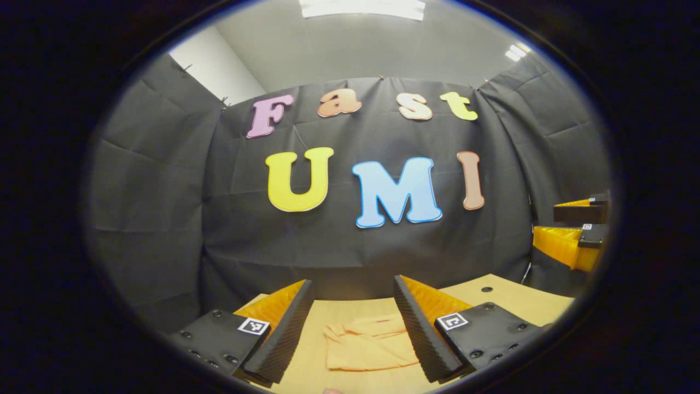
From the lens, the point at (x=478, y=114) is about 77.3 centimeters away.
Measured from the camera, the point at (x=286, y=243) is 72.7 centimeters away.
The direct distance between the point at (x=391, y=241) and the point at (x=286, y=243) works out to 46.0 centimeters.
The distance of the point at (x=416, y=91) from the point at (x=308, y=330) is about 138.6 centimeters.
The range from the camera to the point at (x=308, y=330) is 41.2 centimeters.
